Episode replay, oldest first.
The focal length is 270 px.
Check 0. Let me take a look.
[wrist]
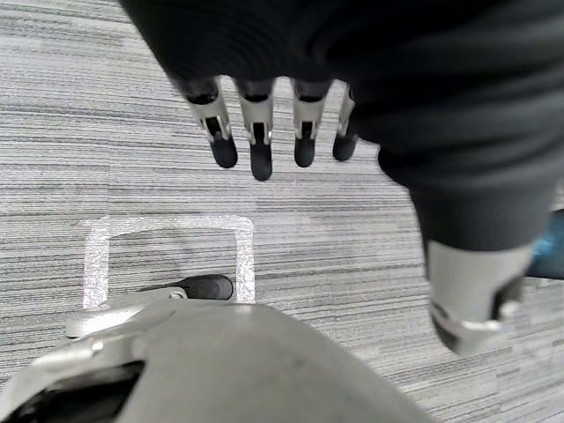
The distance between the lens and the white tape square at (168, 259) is 52.6cm.
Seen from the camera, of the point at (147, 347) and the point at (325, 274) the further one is the point at (325, 274).
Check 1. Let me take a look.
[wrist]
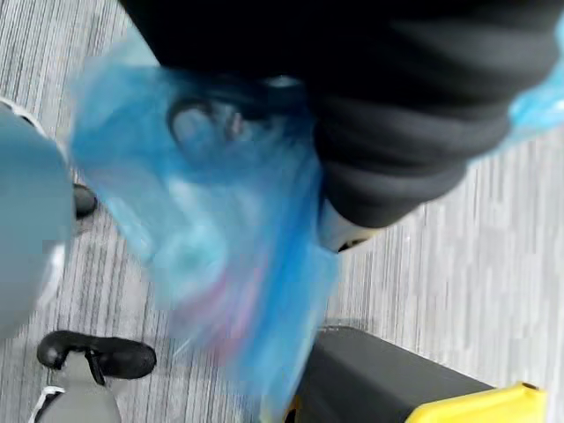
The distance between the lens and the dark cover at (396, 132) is 4.9cm.
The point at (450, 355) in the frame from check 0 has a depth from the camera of 70.3cm.
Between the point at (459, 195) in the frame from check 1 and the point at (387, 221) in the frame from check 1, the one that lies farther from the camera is the point at (459, 195) in the frame from check 1.
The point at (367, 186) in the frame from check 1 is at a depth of 5.8cm.
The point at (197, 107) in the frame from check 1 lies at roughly 9.0cm from the camera.
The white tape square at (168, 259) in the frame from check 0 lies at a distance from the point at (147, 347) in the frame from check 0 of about 45.9cm.
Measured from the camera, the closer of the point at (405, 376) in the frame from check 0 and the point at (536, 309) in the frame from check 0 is the point at (405, 376) in the frame from check 0.
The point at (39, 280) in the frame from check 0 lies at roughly 46.8cm from the camera.
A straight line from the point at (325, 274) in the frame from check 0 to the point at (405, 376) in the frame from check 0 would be 32.8cm long.
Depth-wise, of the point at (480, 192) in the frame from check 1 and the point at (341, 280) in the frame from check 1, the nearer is the point at (341, 280) in the frame from check 1.
